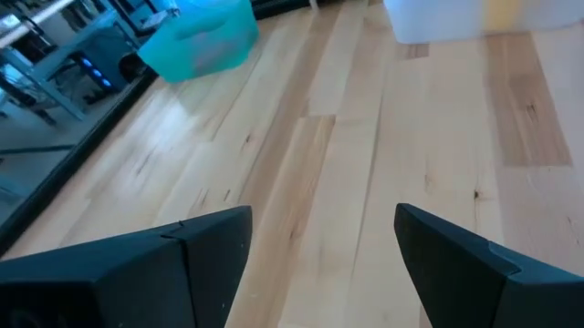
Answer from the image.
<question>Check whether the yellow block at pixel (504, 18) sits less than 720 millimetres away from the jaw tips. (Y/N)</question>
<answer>Y</answer>
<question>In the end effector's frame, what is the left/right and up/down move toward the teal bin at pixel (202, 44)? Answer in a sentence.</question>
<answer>The alignment correction needed for the teal bin at pixel (202, 44) in the gripper frame is 0.158 metres to the left and 0.079 metres up.</answer>
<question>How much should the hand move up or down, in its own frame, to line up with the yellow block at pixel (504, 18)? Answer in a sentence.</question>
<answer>The TCP, moving up or down in the gripper's own frame to center on the yellow block at pixel (504, 18), needs to go 0.094 metres up.</answer>
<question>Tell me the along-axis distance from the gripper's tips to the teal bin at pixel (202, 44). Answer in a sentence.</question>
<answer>In the pointing direction, the distance still to close between the jaws and the teal bin at pixel (202, 44) is 0.403 metres.</answer>
